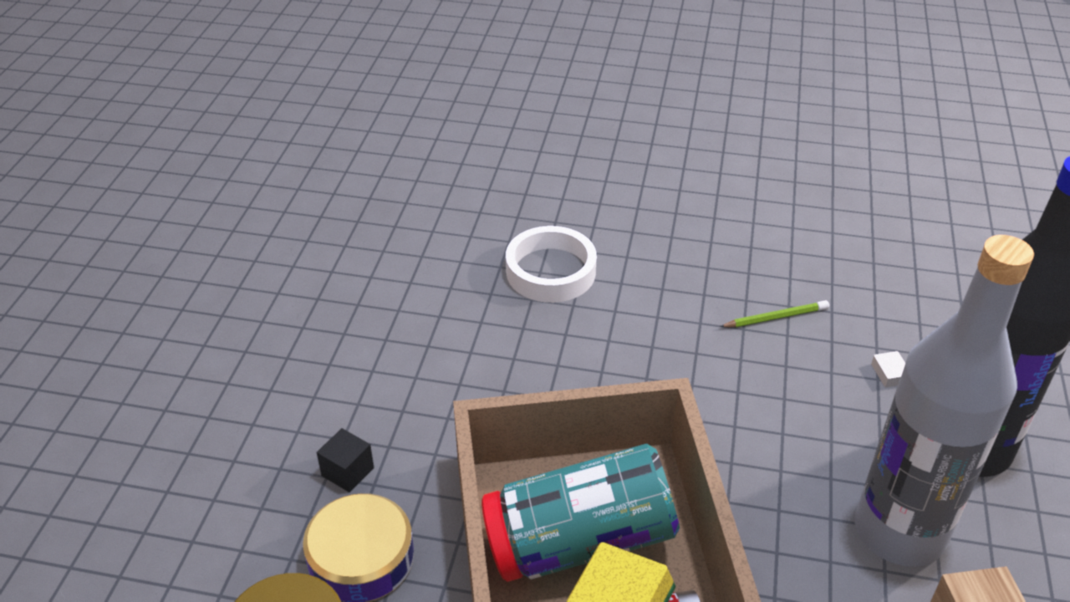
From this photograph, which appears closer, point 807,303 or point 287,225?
point 807,303

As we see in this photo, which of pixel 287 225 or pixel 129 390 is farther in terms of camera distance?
pixel 287 225

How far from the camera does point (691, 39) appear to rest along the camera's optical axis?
149.1 centimetres

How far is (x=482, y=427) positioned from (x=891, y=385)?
392 mm

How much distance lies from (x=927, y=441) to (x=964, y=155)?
0.62 m

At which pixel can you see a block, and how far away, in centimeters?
(889, 368), 101.9 centimeters

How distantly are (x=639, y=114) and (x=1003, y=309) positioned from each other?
0.70 meters

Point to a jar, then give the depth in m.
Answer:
[579,513], 0.812 m

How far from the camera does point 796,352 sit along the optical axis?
1052mm

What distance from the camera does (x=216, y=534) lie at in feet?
2.94

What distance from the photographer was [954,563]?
87.7cm

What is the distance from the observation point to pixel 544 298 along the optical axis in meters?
1.10

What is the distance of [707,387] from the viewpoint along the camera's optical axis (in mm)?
1018

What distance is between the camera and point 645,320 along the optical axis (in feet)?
3.56

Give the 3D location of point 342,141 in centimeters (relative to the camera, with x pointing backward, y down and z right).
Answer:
(-131.1, -19.2, -23.2)

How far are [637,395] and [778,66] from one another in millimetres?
695

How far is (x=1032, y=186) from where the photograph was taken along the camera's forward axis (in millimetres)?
1247

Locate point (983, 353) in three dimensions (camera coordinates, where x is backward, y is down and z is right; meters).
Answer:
(-0.734, 0.035, 0.302)

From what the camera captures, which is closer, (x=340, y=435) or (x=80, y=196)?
(x=340, y=435)
